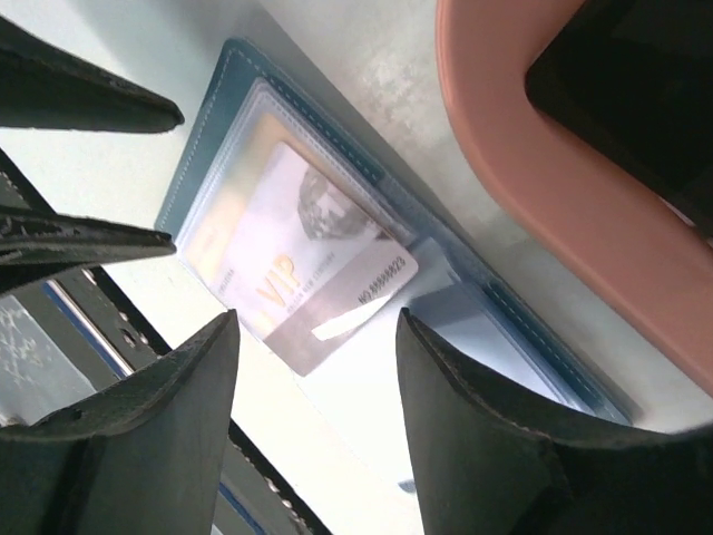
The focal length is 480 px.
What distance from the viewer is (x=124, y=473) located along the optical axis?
0.198 ft

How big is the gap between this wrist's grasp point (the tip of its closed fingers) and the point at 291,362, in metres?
0.049

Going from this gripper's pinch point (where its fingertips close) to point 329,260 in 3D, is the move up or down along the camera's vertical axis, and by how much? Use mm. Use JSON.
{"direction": "up", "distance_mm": 19}

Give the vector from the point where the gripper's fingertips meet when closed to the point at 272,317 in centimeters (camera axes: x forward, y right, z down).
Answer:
(3.1, -1.9, 0.2)

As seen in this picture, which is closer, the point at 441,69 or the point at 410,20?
the point at 441,69

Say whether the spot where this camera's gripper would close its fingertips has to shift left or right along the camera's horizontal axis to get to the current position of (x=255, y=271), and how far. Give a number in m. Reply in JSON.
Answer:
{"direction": "left", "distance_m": 0.024}

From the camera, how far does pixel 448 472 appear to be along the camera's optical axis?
9.2cm

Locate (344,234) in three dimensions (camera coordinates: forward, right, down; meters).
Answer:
(0.142, -0.004, -0.010)

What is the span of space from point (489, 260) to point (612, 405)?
5.4 centimetres

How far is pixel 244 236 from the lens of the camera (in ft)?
0.544

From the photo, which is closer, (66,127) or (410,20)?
(410,20)

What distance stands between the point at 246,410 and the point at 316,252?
140 millimetres

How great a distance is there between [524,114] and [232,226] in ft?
0.348

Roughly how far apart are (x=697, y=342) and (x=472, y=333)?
6.2 cm

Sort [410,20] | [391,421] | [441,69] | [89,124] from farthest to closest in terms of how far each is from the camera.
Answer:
[391,421]
[89,124]
[410,20]
[441,69]

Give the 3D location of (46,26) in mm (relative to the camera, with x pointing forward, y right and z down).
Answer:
(180, -123, -96)

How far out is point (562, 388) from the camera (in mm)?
138

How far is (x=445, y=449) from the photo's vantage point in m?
0.094

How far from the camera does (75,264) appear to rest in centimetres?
14.0

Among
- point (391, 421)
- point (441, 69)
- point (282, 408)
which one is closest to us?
point (441, 69)

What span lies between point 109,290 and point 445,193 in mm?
216

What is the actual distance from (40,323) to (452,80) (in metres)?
0.367

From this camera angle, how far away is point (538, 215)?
80 mm

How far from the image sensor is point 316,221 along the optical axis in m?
0.145

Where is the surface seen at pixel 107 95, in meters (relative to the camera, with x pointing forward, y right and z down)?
(0.126, -0.068, -0.047)

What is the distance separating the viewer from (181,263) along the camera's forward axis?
20.2 centimetres

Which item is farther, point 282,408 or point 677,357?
point 282,408
